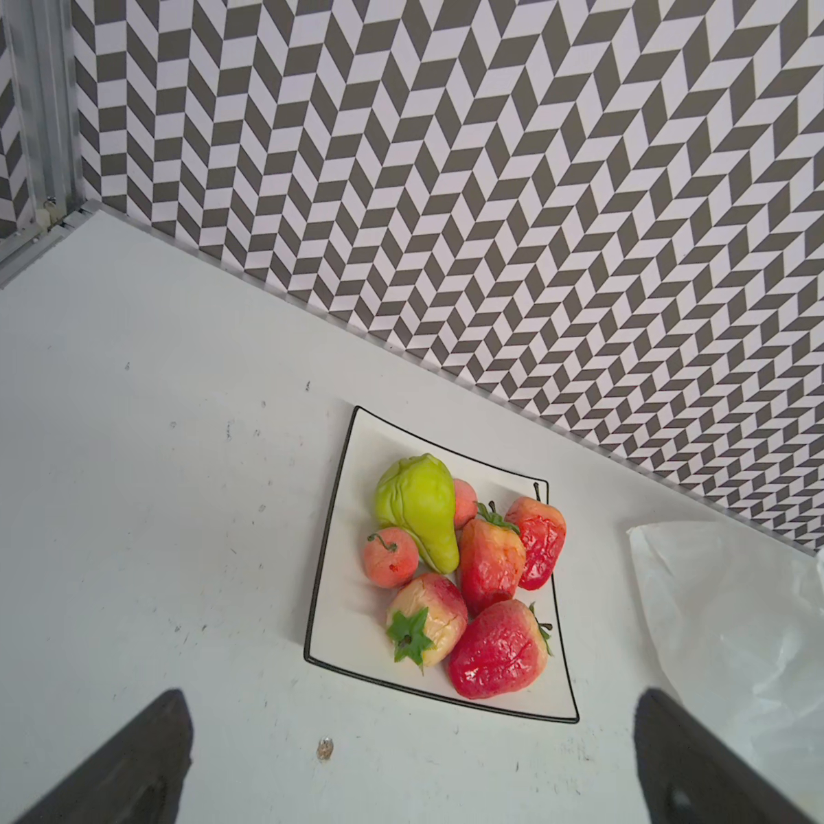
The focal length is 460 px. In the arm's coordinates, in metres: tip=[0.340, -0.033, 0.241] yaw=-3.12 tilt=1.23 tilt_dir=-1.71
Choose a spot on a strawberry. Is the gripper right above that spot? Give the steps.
Strawberry: pixel (501, 654)
Spot straight below the gripper: (215, 821)
Offset right in the image ≈ 0.166 m
Offset up in the image ≈ 0.089 m
Image right, in the arm's axes = (cos(yaw), sin(yaw)) = (cos(-3.12), sin(-3.12)) = (-1.000, -0.022)
Image up, in the arm's axes = (-sin(yaw), cos(yaw)) = (0.022, -1.000)
Move = offset right × image right + offset up × image up = 0.166 × (-1.000, -0.022) + 0.089 × (0.022, -1.000) = (-0.164, -0.093) m
Goal = tip + move = (0.340, -0.033) + (-0.164, -0.093) = (0.176, -0.126) m
Distance to move = √((-0.164)² + (-0.093)²) = 0.189 m
Lined up (within 0.02 m)? 0.189 ≥ 0.02, so no
